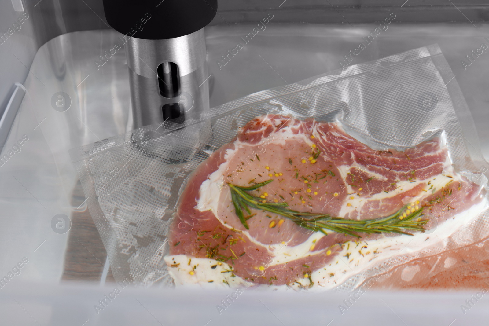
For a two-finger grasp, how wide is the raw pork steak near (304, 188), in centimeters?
roughly 10.5 cm
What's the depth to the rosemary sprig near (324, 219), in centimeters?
Looks like 33.2 cm.
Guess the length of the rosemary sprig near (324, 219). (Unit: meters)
I'd say 0.115 m.
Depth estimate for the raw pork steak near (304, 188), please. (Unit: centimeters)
It's roughly 33.7 cm from the lens.
